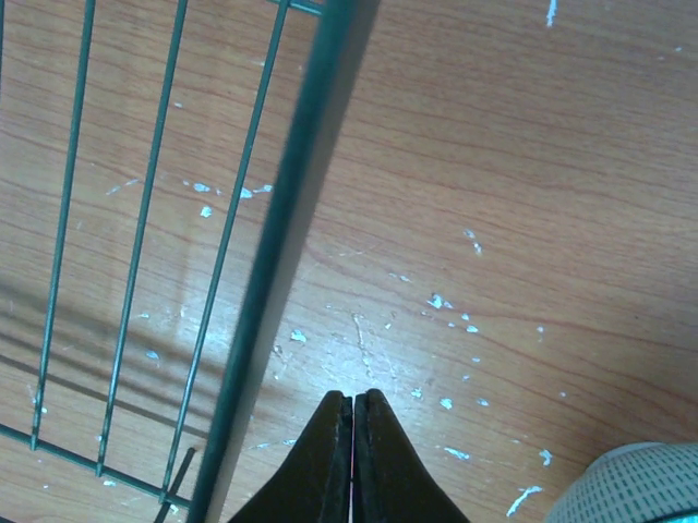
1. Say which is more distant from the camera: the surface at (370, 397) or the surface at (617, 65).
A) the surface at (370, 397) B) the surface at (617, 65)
B
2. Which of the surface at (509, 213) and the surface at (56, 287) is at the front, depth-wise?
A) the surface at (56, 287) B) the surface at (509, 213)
B
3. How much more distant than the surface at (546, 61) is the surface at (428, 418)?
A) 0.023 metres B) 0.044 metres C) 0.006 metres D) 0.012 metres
B
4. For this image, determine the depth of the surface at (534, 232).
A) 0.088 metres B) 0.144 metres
B
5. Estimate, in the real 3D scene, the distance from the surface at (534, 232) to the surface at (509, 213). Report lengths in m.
0.011 metres.
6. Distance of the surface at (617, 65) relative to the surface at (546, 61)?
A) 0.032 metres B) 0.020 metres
B
